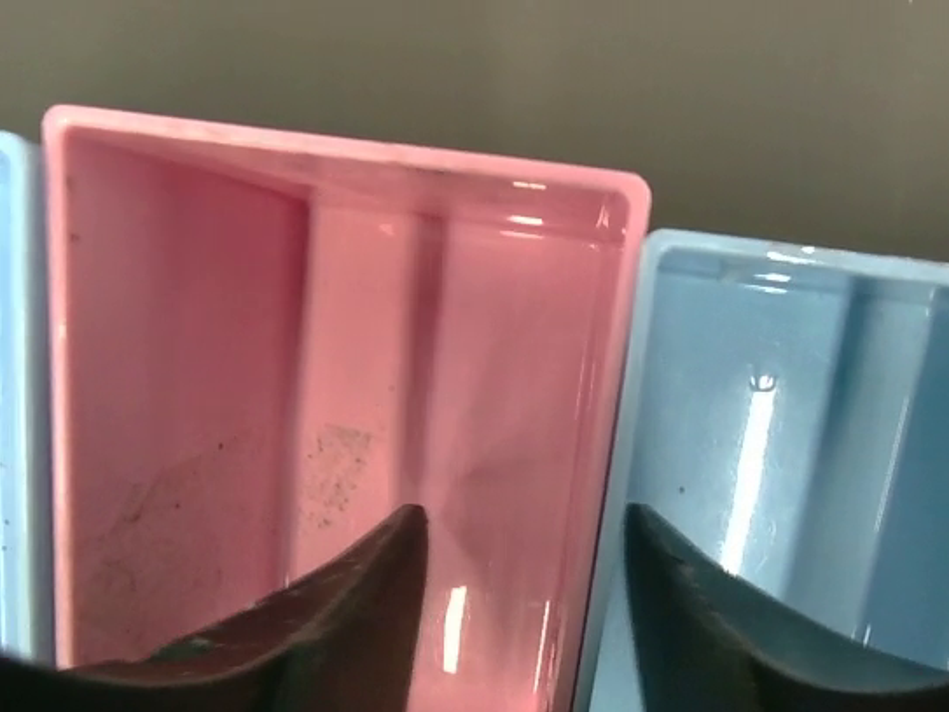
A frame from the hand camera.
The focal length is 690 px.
(1) What's the remaining forward stroke to the pink bin @ (315,333)?
A. 1.4 in
B. 2.4 in
Solution: A
(2) What's the remaining forward stroke to the blue bin @ (865,429)?
Solution: 0.6 in.
(3) Left/right offset of the pink bin @ (315,333) with respect to the end effector?
A. 1.9 in right
B. 1.9 in left
Solution: B
(4) Sideways adjustment for the blue bin @ (865,429)?
A. 3.0 in left
B. 3.0 in right
Solution: B
